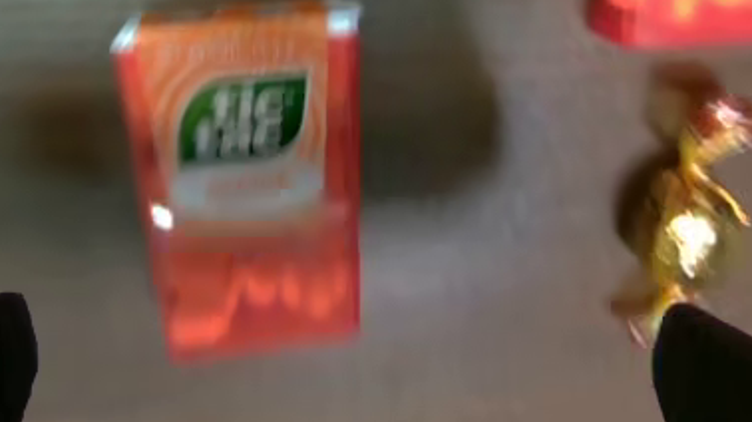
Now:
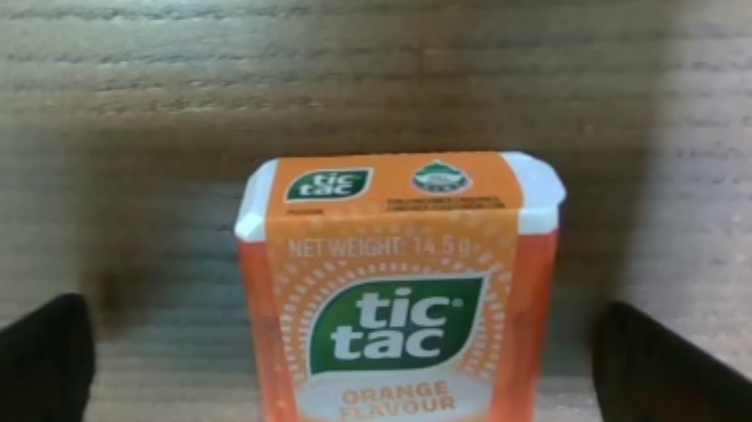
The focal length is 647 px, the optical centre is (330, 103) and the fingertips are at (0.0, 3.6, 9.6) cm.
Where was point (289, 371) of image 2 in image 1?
[162, 165]
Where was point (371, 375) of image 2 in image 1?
[228, 167]
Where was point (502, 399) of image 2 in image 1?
[332, 179]
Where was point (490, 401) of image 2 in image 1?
[323, 181]
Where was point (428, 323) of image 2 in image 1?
[268, 115]
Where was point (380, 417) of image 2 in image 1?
[238, 201]
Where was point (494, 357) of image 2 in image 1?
[322, 142]
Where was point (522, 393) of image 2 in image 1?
[349, 170]
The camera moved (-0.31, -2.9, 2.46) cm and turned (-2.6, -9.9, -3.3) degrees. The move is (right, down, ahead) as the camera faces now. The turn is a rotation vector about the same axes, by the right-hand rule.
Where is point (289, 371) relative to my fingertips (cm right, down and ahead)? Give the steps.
In image 1: (162, 165)
Lens distortion: small
Corrected for the turn = (162, 165) rotated by (2.6, 9.9, 3.3) degrees = (275, 128)
Shift in y = 128 - 371 = -243 px
Pixels from centre = 128 - 103 = 25 px
Depth = (focal length * move down - pixels from centre * move ahead) / shift = (647 * (-2.9) - 25 * 2.46) / (-243) = (-1876.3 - 61.5) / (-243) = -1937.8 / (-243) = 8.0 cm
Right of the camera = (x - centre x) * depth / focal length = (289 - 330) * 8.0 / 647 = -0.5 cm
Down from the camera = (y - centre y) * depth / focal length = (371 - 103) * 8.0 / 647 = 3.3 cm
From the fingertips = (right, down, depth) - fingertips = (-0.5, 3.3, 8.0) - (0.0, 3.6, 9.6) = (-0.5, -0.3, -1.6) cm
Would the fingertips close on that exact spot? yes
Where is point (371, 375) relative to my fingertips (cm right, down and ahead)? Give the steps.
In image 1: (228, 167)
Lens distortion: small
Corrected for the turn = (228, 167) rotated by (2.6, 9.9, 3.3) degrees = (338, 134)
Shift in y = 134 - 375 = -241 px
Pixels from centre = 134 - 103 = 31 px
Depth = (focal length * move down - pixels from centre * move ahead) / shift = (647 * (-2.9) - 31 * 2.46) / (-241) = (-1876.3 - 76.26) / (-241) = -1952.56 / (-241) = 8.1 cm
Right of the camera = (x - centre x) * depth / focal length = (371 - 330) * 8.1 / 647 = 0.5 cm
Down from the camera = (y - centre y) * depth / focal length = (375 - 103) * 8.1 / 647 = 3.4 cm
From the fingertips = (right, down, depth) - fingertips = (0.5, 3.4, 8.1) - (0.0, 3.6, 9.6) = (0.5, -0.2, -1.5) cm
Would the fingertips close on that exact spot? yes
